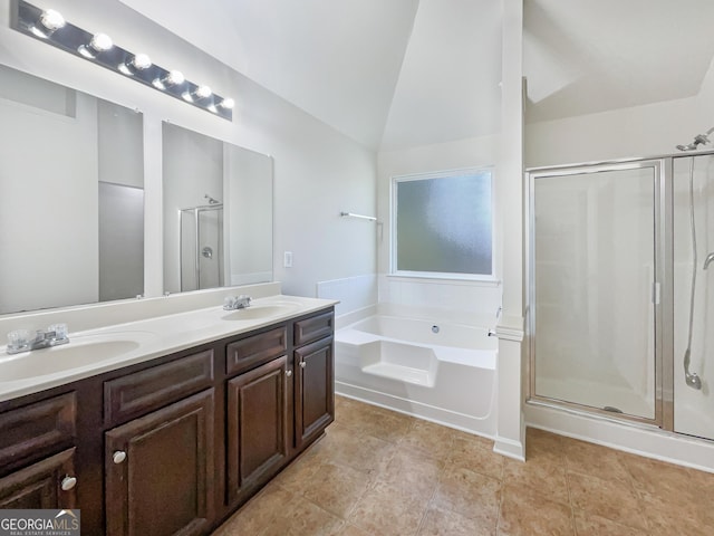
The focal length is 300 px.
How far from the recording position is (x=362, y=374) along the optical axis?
2.50 metres

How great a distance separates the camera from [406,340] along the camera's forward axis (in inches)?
132

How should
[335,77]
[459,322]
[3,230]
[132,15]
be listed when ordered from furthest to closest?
[459,322] → [335,77] → [132,15] → [3,230]

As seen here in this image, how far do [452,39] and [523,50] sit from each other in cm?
54

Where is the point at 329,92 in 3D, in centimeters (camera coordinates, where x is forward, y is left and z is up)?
(254, 23, 147)

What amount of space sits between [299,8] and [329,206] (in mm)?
1420

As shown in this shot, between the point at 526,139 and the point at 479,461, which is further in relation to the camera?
the point at 526,139

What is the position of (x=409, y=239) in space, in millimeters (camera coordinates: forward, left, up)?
(3613, -632, 339)

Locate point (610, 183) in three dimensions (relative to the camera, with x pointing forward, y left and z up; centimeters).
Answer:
(222, -186, 62)

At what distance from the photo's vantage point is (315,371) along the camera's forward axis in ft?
5.94

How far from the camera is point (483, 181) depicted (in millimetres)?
3176

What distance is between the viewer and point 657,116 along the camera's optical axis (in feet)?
7.88

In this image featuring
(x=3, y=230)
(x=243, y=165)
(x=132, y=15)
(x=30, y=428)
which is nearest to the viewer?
(x=30, y=428)

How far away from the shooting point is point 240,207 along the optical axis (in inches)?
81.0

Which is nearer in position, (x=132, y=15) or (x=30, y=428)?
(x=30, y=428)

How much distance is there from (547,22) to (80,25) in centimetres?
268

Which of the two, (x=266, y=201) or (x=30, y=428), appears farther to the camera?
(x=266, y=201)

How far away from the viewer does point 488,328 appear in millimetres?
3004

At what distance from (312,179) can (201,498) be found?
2239 mm

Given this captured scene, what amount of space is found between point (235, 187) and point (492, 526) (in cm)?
231

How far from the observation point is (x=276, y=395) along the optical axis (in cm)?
155

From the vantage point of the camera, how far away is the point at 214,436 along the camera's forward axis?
1236mm

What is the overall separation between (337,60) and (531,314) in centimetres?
242
